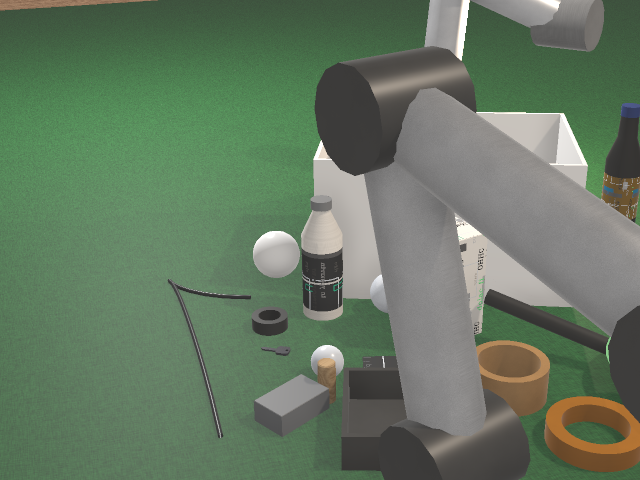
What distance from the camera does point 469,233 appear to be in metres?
1.187

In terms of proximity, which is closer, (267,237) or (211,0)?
(267,237)

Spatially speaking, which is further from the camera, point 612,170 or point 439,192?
point 612,170

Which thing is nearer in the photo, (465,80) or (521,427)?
(465,80)

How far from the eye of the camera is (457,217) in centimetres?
127.9

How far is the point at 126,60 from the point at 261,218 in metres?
1.449

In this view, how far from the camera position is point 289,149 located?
2017 mm

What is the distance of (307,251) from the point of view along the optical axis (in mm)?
1256

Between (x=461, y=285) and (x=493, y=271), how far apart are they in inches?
24.14

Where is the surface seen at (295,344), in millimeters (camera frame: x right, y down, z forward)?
(-34, 144, 1232)

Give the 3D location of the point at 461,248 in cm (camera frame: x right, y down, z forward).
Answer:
(18.6, 1.1, 117.3)

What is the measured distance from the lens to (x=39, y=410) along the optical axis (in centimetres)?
109.8

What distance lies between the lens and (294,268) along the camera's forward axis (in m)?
1.407

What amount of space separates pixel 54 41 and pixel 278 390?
246.8 centimetres

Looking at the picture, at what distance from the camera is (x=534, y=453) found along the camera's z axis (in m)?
1.004

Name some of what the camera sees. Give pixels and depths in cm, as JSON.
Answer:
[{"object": "block", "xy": [291, 405], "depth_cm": 104.7}]

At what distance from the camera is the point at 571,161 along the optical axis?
4.363 feet

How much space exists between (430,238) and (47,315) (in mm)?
807
